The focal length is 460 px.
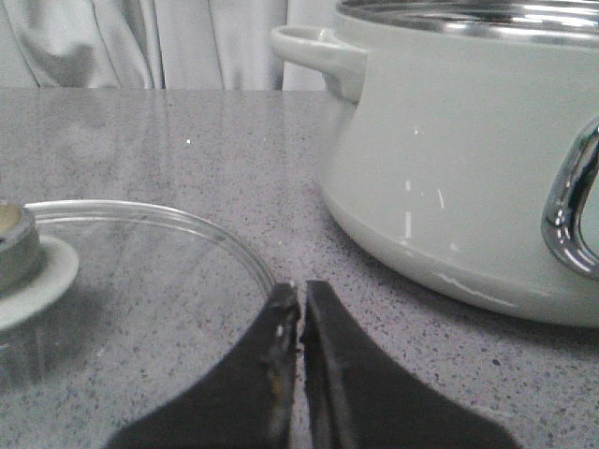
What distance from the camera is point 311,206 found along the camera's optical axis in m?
0.340

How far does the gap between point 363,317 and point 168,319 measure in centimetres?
9.6

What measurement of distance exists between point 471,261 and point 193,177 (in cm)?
24.4

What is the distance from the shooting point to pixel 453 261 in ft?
0.670

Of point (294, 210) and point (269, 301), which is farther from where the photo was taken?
point (294, 210)

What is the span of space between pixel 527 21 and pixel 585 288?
0.238m

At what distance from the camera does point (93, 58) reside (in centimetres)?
59.4

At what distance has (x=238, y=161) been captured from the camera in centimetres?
41.1

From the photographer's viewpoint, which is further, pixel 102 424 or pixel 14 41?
pixel 14 41

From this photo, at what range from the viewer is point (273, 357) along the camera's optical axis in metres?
0.077

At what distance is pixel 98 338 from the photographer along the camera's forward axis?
21.4 centimetres

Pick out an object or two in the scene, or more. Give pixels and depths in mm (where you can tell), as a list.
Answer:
- glass lid (130, 272)
- pot (450, 178): 194 mm

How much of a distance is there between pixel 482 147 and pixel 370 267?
0.368 feet

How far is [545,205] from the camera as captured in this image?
0.585ft

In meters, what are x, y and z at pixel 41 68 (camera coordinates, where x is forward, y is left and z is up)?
(0.593, 0.329, 0.174)

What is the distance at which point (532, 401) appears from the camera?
0.627 ft

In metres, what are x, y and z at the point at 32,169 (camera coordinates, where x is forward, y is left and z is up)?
(0.379, 0.218, 0.029)

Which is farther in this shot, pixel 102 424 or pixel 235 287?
pixel 235 287
